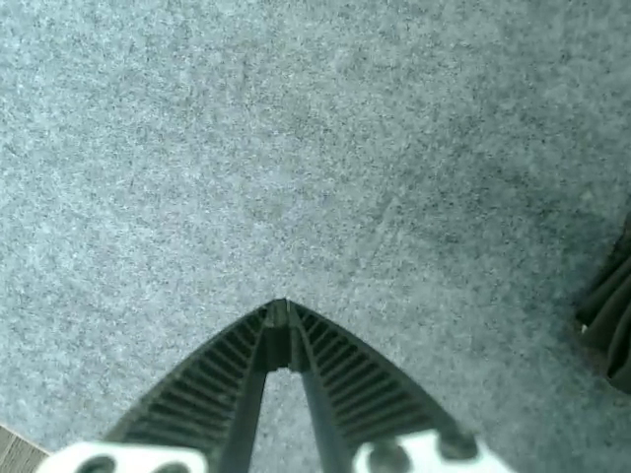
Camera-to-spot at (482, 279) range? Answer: 25.7 cm.
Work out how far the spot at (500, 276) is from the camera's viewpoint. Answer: 25.6 cm.
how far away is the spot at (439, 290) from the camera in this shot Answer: 25.8 cm.
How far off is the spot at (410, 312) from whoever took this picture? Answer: 26.0 cm.
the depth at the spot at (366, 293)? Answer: 26.1 cm.
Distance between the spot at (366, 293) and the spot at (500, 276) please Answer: 7.7 cm.
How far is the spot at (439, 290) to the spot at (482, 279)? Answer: 2.5 cm.
